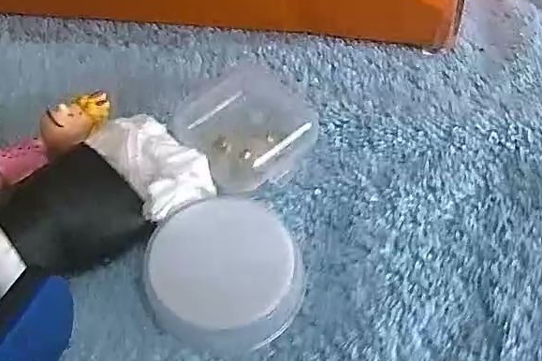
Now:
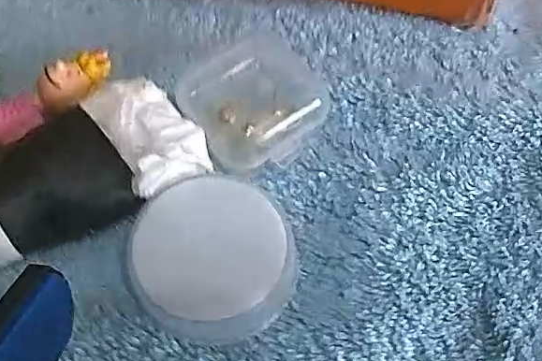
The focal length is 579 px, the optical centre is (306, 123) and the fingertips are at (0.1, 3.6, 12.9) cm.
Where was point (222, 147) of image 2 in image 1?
[223, 172]
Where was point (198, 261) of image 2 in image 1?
[212, 277]
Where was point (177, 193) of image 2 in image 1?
[186, 215]
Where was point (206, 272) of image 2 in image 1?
[220, 287]
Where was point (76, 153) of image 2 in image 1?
[83, 187]
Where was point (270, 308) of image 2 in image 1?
[282, 315]
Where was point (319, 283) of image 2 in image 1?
[326, 289]
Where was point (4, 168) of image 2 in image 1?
[13, 205]
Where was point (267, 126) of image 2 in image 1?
[261, 152]
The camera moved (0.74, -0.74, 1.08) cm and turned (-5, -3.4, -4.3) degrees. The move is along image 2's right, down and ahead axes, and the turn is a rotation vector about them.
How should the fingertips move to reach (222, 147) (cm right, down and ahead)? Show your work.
Match in image 1: (223, 172)
Lens distortion: small
Corrected for the turn = (223, 172) rotated by (5, 3.4, 4.3) degrees = (256, 116)
Shift in x = 256 - 222 = 34 px
Pixels from centre = 256 - 306 = -50 px
Depth = (focal length * move right - pixels from centre * move ahead) / shift = (579 * 0.74 - (-50) * 1.08) / 34 = (428.46 - (-54)) / 34 = 482.46 / 34 = 14.2 cm
Right of the camera = (x - centre x) * depth / focal length = (222 - 306) * 14.2 / 579 = -2.1 cm
Down from the camera = (y - centre y) * depth / focal length = (147 - 123) * 14.2 / 579 = 0.6 cm
Offset = (right, down, depth) - fingertips = (-2.1, 0.6, 14.2) - (0.1, 3.6, 12.9) = (-2.2, -3.0, 1.3) cm
If I closed now, would that point be between the fingertips? no
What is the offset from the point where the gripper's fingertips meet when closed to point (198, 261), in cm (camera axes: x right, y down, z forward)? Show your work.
Match in image 1: (212, 277)
Lens distortion: small
Corrected for the turn = (212, 277) rotated by (5, 3.4, 4.3) degrees = (239, 217)
Shift in y = 217 - 261 = -44 px
Pixels from centre = 217 - 123 = 94 px
Depth = (focal length * move down - pixels from centre * move ahead) / shift = (579 * (-0.74) - 94 * 1.08) / (-44) = (-428.46 - 101.52) / (-44) = -529.98 / (-44) = 12.0 cm
Right of the camera ~ -2.3 cm
Down from the camera ~ 3.0 cm
Offset = (right, down, depth) - fingertips = (-2.3, 3.0, 12.0) - (0.1, 3.6, 12.9) = (-2.4, -0.6, -0.9) cm
If I closed now, would that point be between the fingertips? maybe
